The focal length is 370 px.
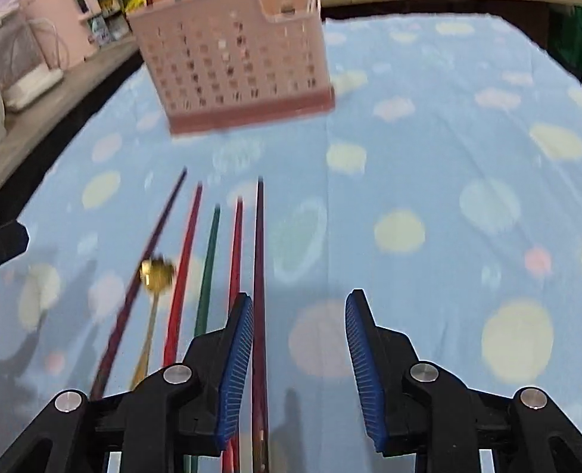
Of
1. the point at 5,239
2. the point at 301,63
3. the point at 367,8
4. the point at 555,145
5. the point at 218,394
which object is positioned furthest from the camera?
the point at 367,8

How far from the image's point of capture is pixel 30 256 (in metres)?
0.31

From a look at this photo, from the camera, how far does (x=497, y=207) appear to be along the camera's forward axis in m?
0.23

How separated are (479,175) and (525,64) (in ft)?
0.80

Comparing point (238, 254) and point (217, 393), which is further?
point (238, 254)

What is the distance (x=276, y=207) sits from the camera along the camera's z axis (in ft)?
0.91

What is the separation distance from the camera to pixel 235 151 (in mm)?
338

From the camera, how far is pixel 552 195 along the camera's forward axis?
0.22 meters

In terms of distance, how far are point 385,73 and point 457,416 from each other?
0.40 metres

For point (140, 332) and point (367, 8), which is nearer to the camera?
point (140, 332)

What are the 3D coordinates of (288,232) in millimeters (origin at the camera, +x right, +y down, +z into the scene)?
(-2, -3, 259)

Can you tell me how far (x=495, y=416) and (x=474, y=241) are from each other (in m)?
0.17

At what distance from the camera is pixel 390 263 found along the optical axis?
0.22m

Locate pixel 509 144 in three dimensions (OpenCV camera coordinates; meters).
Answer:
(0.183, -0.075, 0.265)

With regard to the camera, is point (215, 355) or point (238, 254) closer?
point (215, 355)

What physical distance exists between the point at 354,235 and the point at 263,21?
0.21 m

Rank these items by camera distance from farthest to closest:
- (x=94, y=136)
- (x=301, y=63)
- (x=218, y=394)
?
(x=94, y=136) → (x=301, y=63) → (x=218, y=394)

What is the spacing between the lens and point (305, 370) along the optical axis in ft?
0.63

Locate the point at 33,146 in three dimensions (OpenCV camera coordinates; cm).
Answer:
(-38.9, -12.8, 44.5)

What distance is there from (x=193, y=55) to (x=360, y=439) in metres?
0.34

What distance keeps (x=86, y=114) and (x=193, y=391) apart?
25.70 inches

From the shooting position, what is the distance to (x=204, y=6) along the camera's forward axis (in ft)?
0.91

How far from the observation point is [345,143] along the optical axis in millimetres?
310
